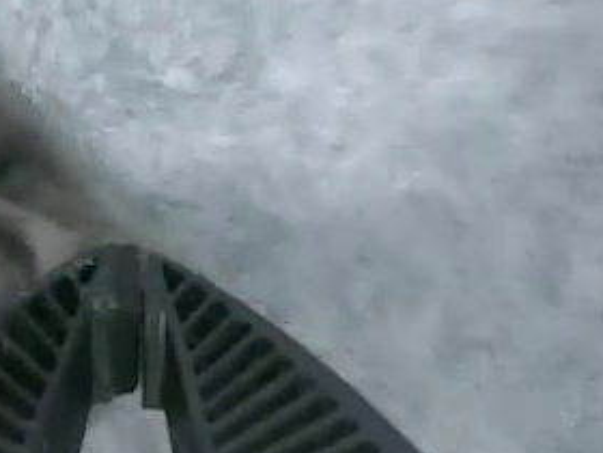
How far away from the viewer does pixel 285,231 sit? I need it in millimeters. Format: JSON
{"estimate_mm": 152}
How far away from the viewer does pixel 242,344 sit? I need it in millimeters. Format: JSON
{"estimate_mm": 114}
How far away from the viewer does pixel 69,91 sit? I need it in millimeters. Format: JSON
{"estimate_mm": 139}
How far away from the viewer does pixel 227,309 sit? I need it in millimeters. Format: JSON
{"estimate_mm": 121}
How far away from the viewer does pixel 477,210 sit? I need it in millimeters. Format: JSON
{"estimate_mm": 159}
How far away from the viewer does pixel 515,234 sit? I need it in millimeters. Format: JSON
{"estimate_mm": 162}
